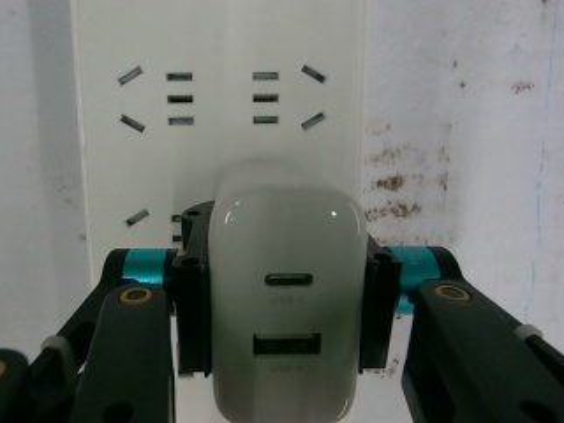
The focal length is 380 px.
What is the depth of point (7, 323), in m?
0.15
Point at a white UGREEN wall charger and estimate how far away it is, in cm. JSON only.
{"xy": [286, 249], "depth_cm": 7.4}
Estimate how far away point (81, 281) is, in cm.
14.9
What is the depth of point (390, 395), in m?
0.16
